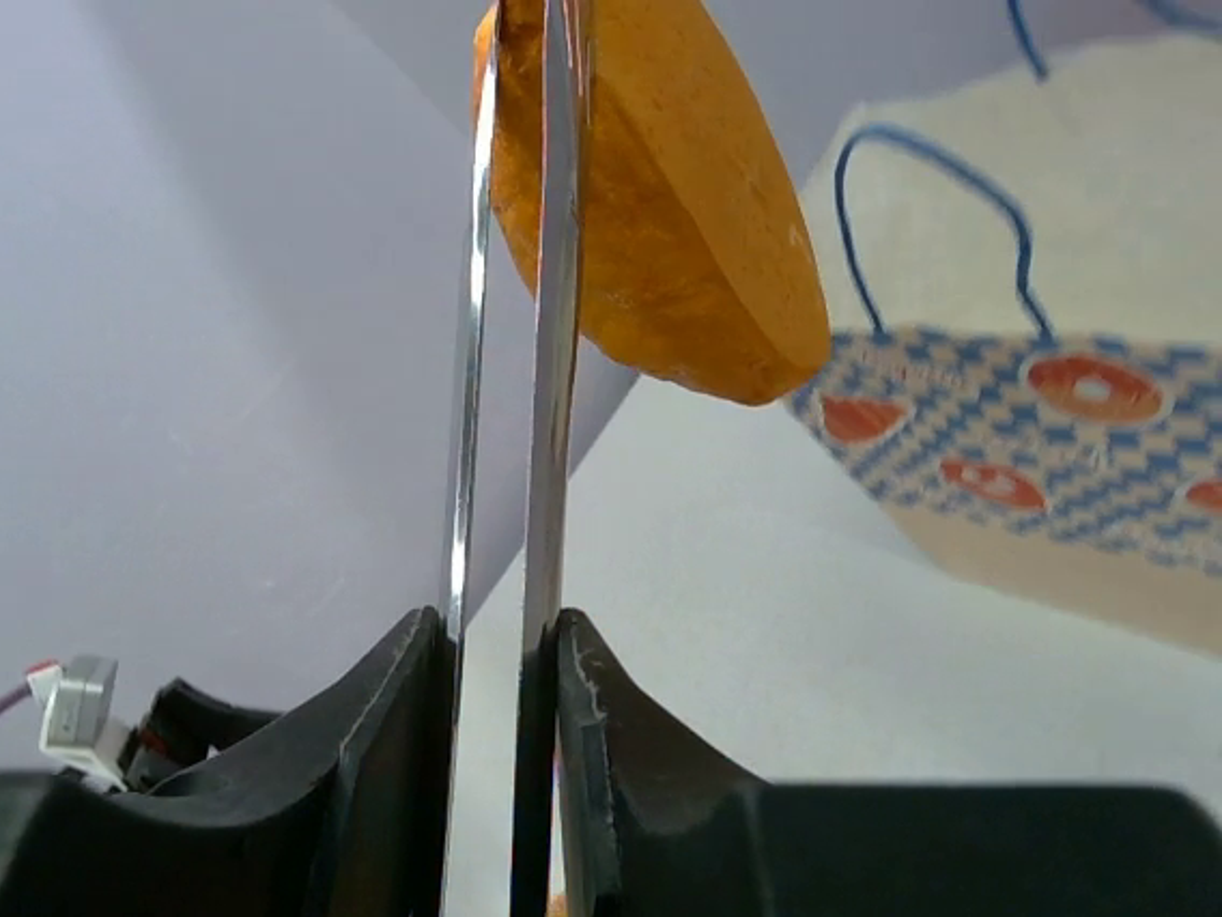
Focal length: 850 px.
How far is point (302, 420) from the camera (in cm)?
86.0
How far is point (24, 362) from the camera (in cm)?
73.0
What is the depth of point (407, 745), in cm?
10.9
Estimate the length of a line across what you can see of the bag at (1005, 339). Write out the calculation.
Real span ≈ 29.5 cm
Opposite edges: (1005, 76), (1005, 588)
Apparent span = 588 − 76 = 512 px
